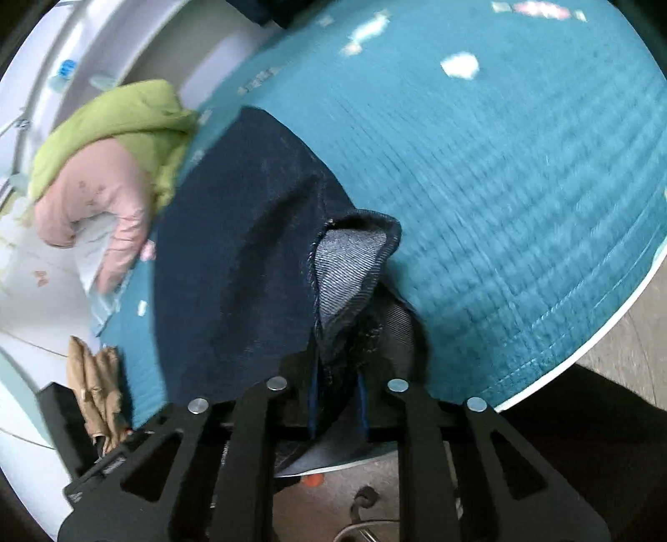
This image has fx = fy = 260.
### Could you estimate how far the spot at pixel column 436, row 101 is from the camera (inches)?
around 7.0 in

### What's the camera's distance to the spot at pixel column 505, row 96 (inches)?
around 5.5 in

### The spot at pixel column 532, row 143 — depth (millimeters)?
around 122 mm

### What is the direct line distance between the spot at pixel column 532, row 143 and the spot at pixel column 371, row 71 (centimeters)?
around 21.9 cm

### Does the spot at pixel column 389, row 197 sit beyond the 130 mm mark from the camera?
yes

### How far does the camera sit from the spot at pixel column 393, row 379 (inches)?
around 3.1 in

